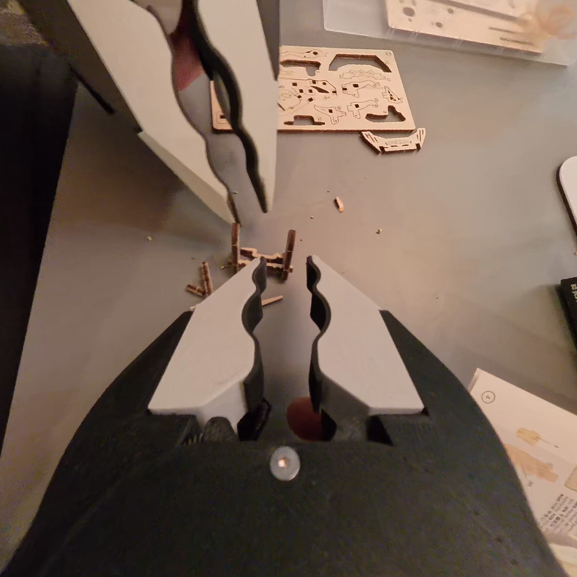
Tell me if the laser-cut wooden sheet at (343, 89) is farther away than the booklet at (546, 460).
yes

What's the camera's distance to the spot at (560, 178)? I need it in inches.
It's 8.8 in away.

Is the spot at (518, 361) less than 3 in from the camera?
no

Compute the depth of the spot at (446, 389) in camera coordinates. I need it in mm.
68 mm, roughly.

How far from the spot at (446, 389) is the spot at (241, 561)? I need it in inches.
It's about 2.3 in.

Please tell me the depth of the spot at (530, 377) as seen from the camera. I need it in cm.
Depth: 17.6 cm.

